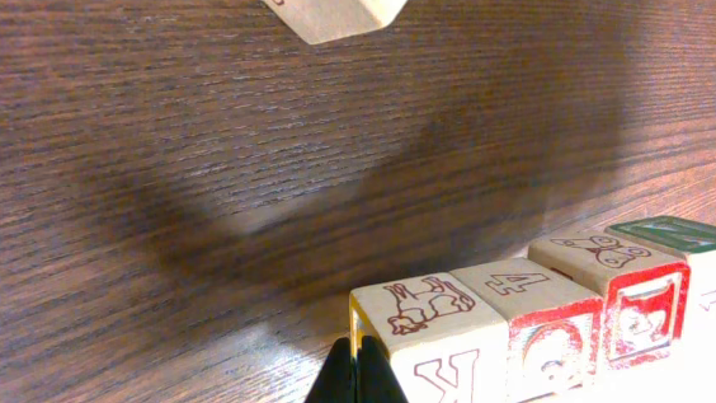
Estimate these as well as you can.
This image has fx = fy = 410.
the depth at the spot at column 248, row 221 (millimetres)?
Estimated at 95 mm.
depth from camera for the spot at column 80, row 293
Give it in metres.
About 0.079 m from the camera.
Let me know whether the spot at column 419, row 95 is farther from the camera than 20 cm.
no
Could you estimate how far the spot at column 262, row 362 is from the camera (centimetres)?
It's about 10.4 cm away.
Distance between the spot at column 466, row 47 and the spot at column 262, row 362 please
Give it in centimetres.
It comes to 10.5 cm.
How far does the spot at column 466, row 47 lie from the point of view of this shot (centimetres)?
The depth is 12.2 cm.
